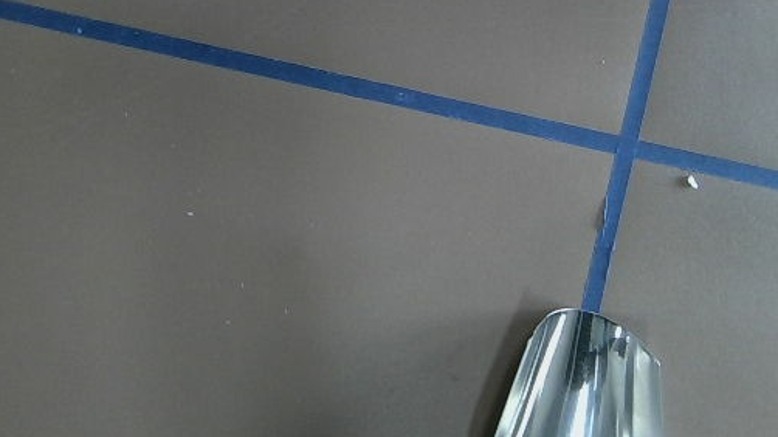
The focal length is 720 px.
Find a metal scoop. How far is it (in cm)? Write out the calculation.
Pixel: (580, 423)
Edge pixels: (507, 399), (659, 399)
Apparent size = 659 - 507 = 152 px
Physical size ≈ 7.9 cm
Depth = focal length * physical size / apparent size = 720 * 7.9 / 152 = 37.4 cm
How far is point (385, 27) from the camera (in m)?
0.371
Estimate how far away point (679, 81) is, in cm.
38.2
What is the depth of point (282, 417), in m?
0.369
